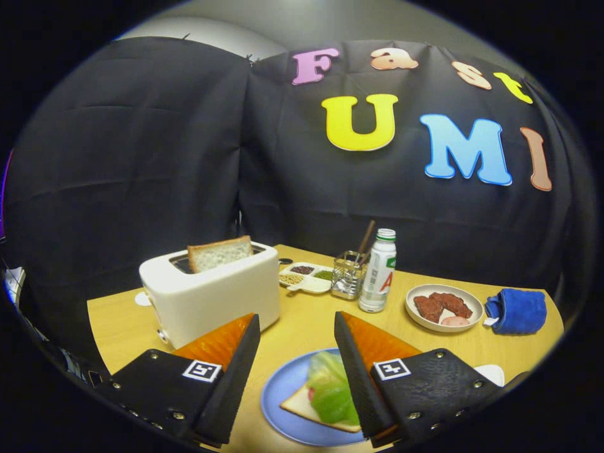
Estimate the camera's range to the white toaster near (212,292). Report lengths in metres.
0.214 metres
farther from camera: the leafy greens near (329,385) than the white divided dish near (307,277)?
no
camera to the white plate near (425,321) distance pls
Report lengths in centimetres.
30.6 centimetres
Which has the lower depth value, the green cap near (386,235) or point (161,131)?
the green cap near (386,235)
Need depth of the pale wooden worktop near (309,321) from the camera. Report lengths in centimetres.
37.0 centimetres
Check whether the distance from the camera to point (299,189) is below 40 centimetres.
no
